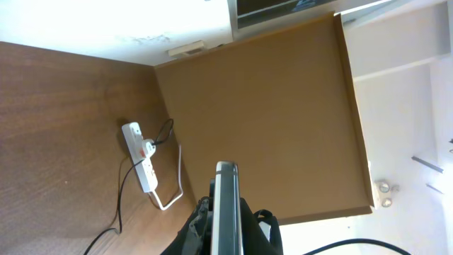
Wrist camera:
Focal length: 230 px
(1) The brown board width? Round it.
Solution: 75 cm
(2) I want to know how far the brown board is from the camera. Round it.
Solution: 98 cm
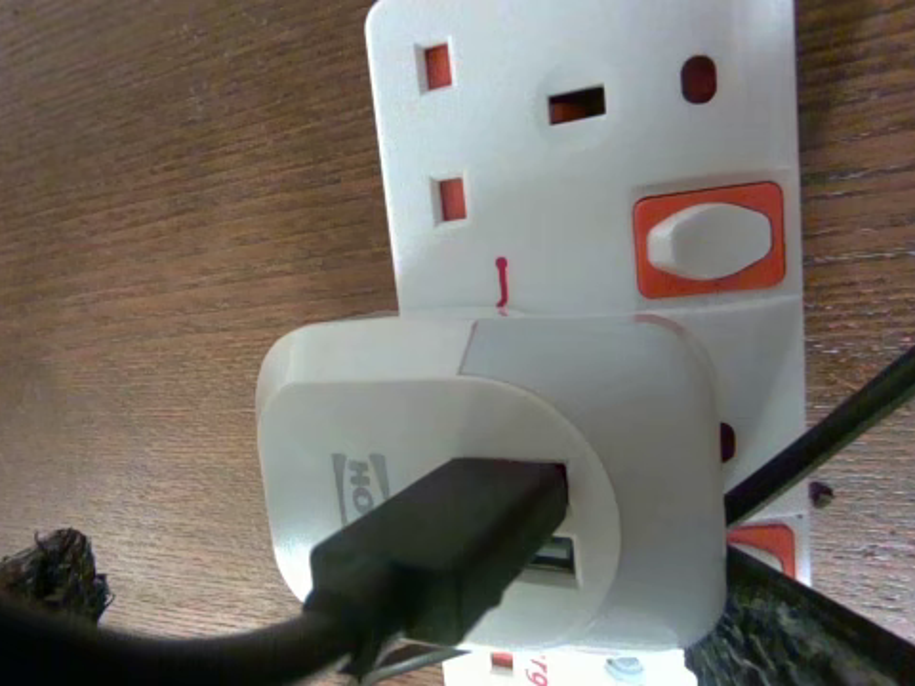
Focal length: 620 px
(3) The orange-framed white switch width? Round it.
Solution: 2 cm
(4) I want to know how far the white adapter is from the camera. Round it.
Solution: 7 cm
